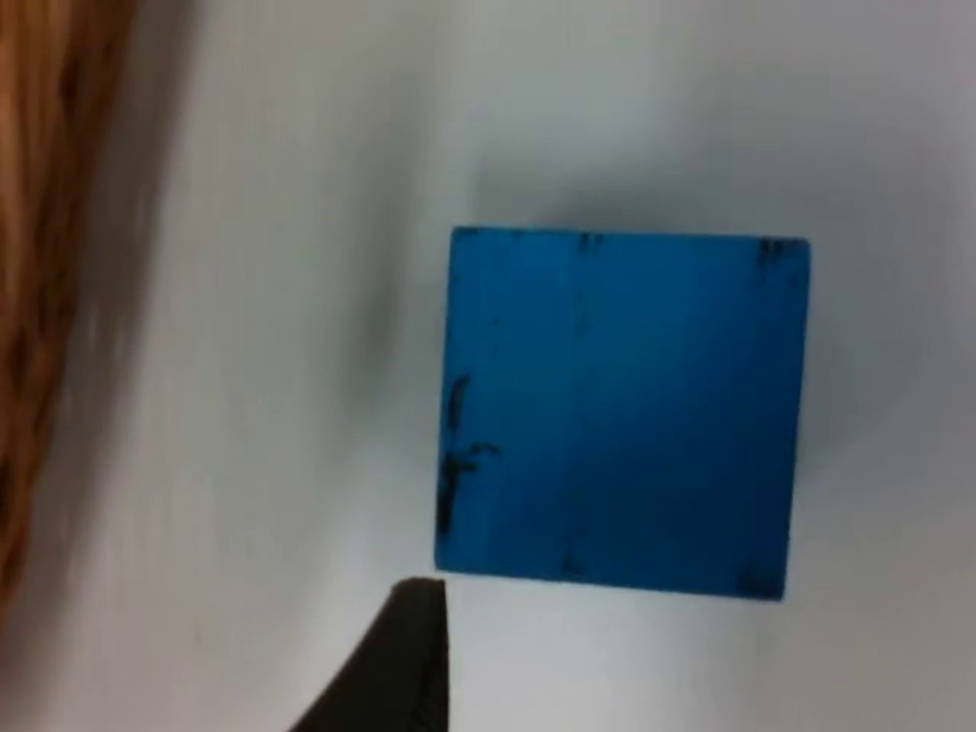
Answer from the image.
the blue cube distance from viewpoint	12.8 cm
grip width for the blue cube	4.8 cm
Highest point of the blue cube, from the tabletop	5.0 cm
